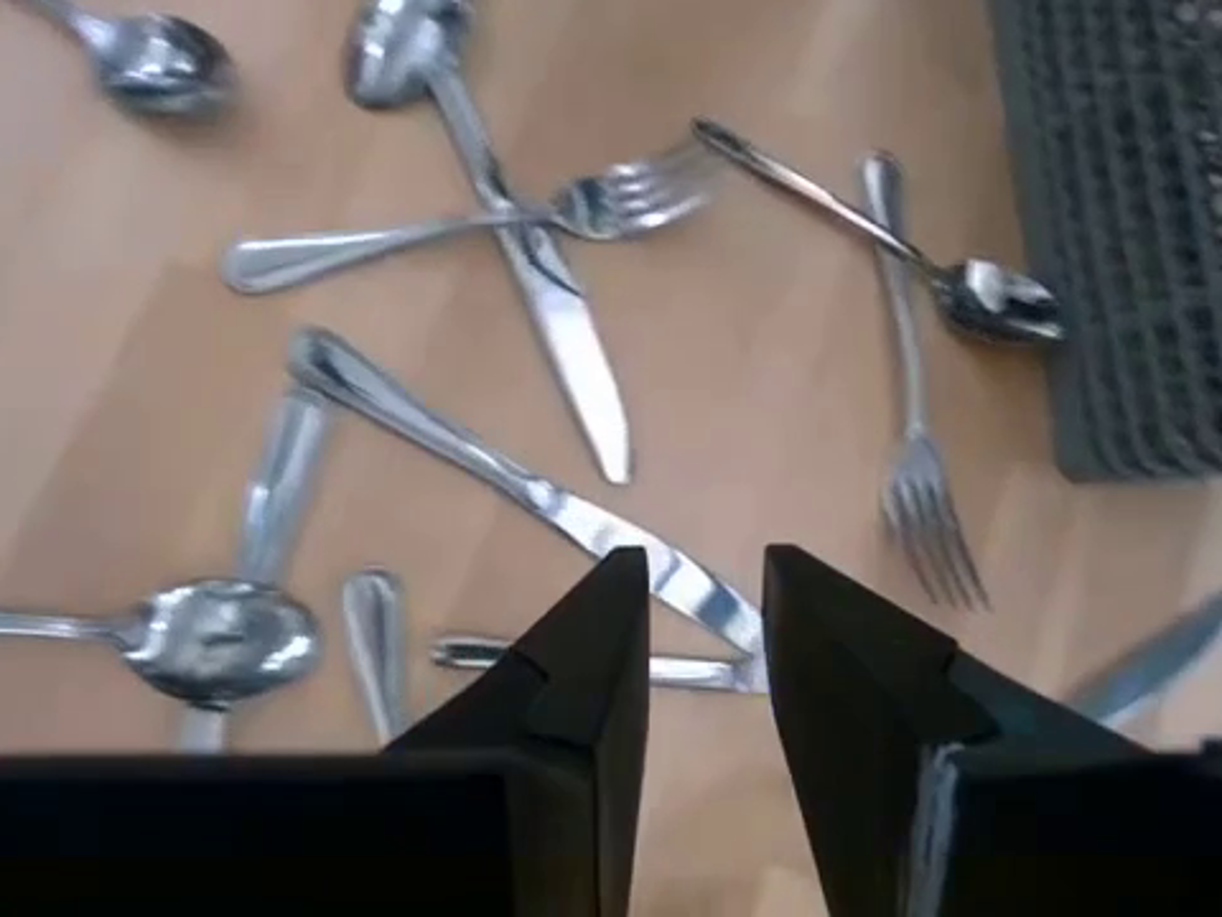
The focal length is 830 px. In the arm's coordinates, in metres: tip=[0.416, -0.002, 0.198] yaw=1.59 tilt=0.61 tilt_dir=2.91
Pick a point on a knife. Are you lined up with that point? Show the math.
Knife: at (576, 520)
Going straight down, the gripper lands at: (558, 632)
Offset right in the picture ≈ 0.006 m
Offset up in the picture ≈ 0.040 m
Picture right, in the arm's axes = (cos(yaw), sin(yaw)) = (cos(1.59), sin(1.59)) = (-0.019, 1.000)
Picture up, in the arm's axes = (-sin(yaw), cos(yaw)) = (-1.000, -0.019)
Move = offset right × picture right + offset up × picture up = 0.006 × (-0.019, 1.000) + 0.040 × (-1.000, -0.019) = (-0.040, 0.005) m
Target = tip + move = (0.416, -0.002) + (-0.040, 0.005) = (0.376, 0.003) m
Distance to move = √((-0.040)² + 0.005²) = 0.040 m
Lined up (within 0.02 m)? 0.040 ≥ 0.02, so no
